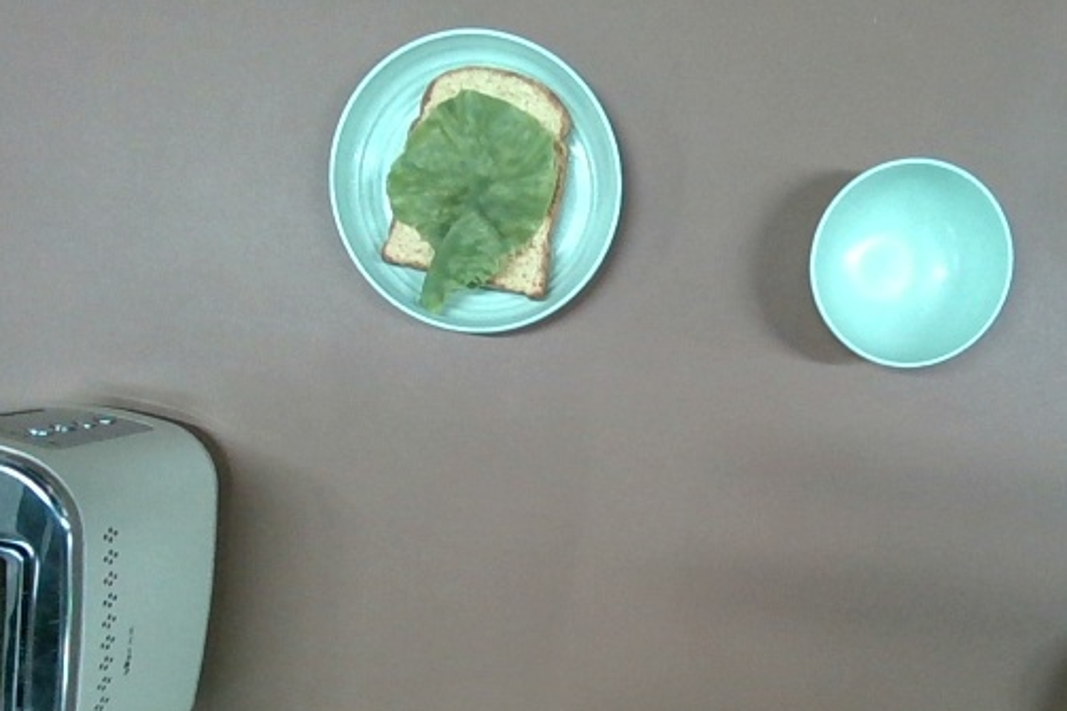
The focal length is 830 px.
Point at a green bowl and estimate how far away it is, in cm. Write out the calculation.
Pixel: (913, 249)
Edges: (912, 160), (912, 366)
Size in pixels = 366 - 160 = 206 px
True size: about 13.5 cm
Depth = focal length * true size / size in pixels = 830 * 13.5 / 206 = 54.4 cm
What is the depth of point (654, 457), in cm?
61.5
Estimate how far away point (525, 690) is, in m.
0.644
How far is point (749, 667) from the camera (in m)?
0.643
